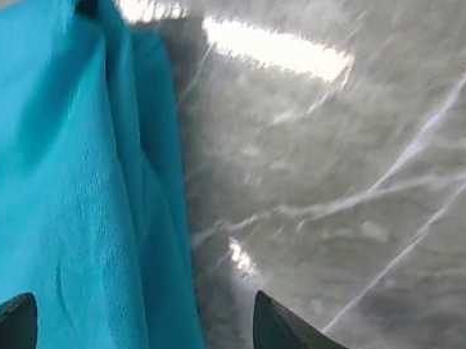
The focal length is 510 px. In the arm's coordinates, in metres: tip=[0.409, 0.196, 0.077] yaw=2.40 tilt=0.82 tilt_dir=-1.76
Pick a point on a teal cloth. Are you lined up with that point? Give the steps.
Teal cloth: at (0, 164)
Where the gripper would land if lowered straight down: (222, 262)
Error right in the picture ≈ -0.077 m
Error up in the picture ≈ 0.038 m
Picture right, in the arm's axes = (cos(yaw), sin(yaw)) = (cos(2.40), sin(2.40)) = (-0.737, 0.675)
Picture up, in the arm's axes = (-sin(yaw), cos(yaw)) = (-0.675, -0.737)
Move = error right * picture right + error up * picture up = -0.077 * (-0.737, 0.675) + 0.038 * (-0.675, -0.737) = (0.031, -0.080) m
New position = tip + move = (0.409, 0.196) + (0.031, -0.080) = (0.440, 0.116) m
Distance to move = sqrt(0.031^2 + (-0.080)^2) = 0.086 m
Lined up (within 0.02 m)? 0.086 >= 0.02, so no
